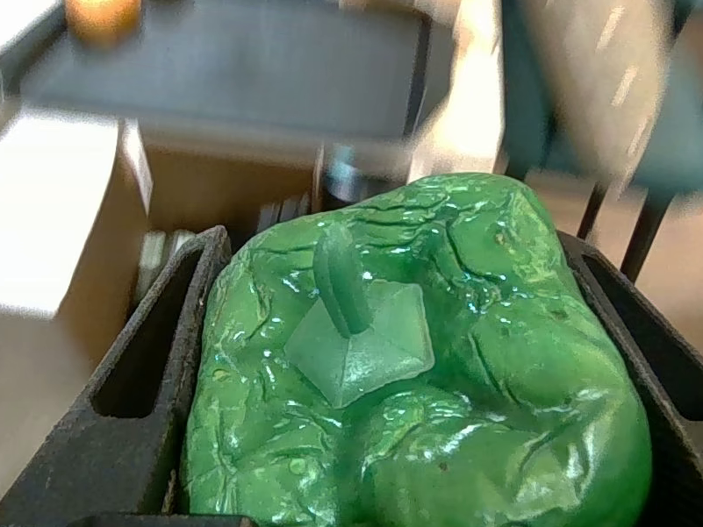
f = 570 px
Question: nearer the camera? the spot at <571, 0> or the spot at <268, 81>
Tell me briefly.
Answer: the spot at <268, 81>

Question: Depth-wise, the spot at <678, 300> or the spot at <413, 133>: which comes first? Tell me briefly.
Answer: Looks like the spot at <413, 133>.

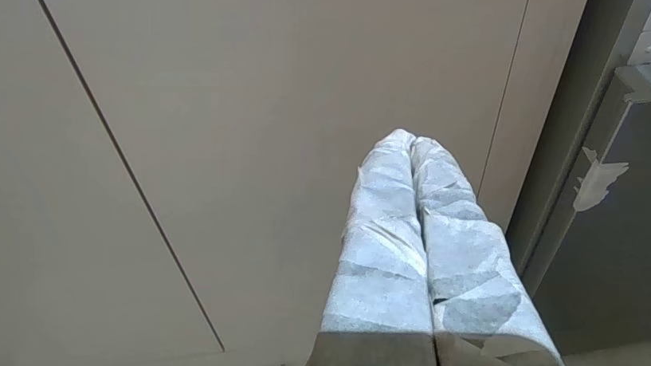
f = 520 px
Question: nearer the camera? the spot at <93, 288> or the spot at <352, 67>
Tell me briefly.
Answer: the spot at <352, 67>

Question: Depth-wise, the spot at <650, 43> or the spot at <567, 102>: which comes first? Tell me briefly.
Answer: Looks like the spot at <650, 43>.

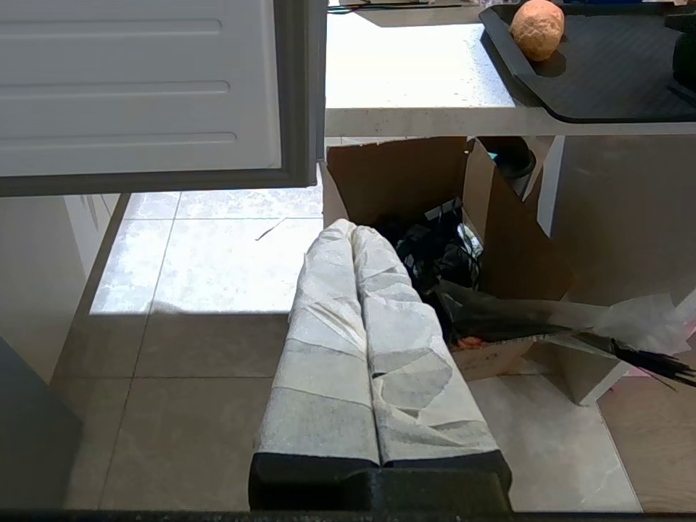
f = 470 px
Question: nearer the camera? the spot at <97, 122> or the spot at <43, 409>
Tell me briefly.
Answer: the spot at <97, 122>

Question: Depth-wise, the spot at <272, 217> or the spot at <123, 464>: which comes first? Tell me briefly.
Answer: Looks like the spot at <123, 464>.

